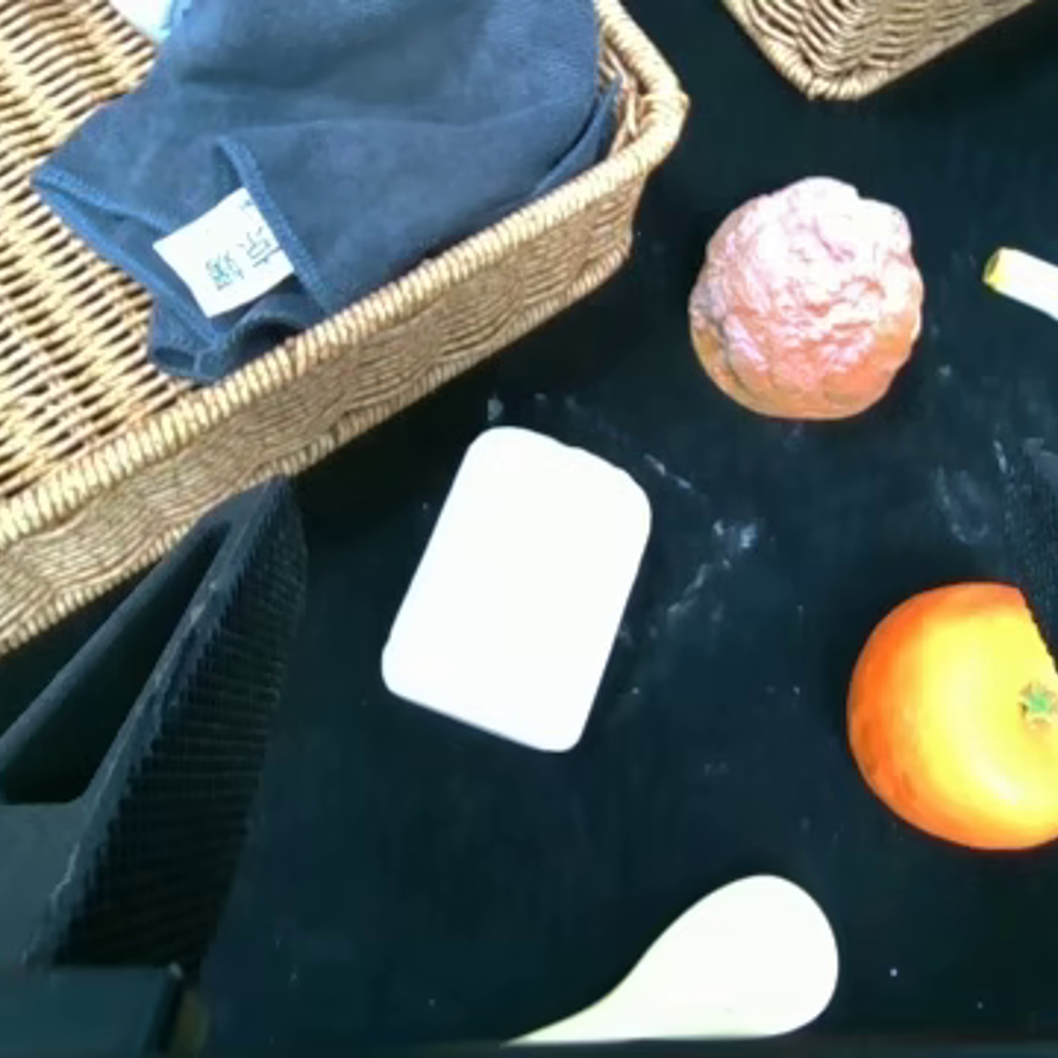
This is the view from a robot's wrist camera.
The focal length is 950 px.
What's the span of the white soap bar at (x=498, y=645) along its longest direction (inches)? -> 3 inches
